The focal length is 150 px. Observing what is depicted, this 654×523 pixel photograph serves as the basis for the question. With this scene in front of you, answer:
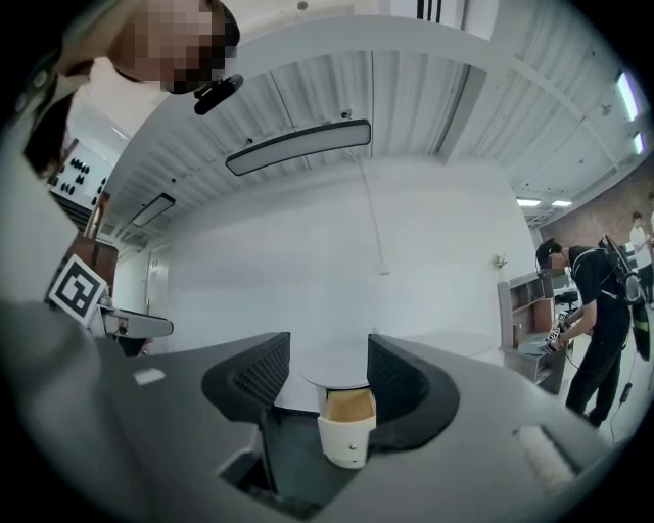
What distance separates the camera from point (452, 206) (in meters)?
1.240

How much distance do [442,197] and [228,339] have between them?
258.6 cm

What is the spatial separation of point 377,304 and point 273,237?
1135 millimetres

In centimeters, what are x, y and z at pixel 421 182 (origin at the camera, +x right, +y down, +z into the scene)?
(94.5, -79.1, 134.6)

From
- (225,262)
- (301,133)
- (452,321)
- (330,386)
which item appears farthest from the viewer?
(225,262)

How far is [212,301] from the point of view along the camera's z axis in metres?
1.410

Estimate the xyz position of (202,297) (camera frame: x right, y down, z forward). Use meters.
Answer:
(-1.446, 0.441, 1.442)

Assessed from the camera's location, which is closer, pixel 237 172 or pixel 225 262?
pixel 237 172

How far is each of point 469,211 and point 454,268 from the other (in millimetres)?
648

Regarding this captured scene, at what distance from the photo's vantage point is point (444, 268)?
113.9 cm

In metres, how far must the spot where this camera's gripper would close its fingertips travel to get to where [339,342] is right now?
1.211

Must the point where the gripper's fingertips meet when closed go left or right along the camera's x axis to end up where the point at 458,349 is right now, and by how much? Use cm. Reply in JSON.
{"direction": "right", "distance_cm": 74.3}

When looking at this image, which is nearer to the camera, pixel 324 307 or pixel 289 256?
pixel 324 307

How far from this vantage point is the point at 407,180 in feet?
4.509

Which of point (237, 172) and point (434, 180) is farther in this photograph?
point (434, 180)

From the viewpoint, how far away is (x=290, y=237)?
4.661ft

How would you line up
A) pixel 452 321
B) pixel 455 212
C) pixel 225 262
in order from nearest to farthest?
pixel 452 321
pixel 455 212
pixel 225 262

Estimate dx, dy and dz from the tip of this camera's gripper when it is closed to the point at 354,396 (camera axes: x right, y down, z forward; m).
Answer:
(0.138, 0.681, 0.547)

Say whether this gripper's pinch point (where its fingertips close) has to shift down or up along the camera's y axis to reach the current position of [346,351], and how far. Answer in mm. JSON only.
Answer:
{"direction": "down", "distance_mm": 582}

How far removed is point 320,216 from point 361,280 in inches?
27.70

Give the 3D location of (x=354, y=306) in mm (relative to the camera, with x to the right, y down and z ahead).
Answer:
(198, 383, 1193)

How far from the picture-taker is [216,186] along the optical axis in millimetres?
1587

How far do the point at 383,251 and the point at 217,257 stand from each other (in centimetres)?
175.2

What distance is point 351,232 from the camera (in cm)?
133.8

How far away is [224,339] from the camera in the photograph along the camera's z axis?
1.294m

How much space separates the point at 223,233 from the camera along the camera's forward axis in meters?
1.584

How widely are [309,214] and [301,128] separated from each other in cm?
79.7
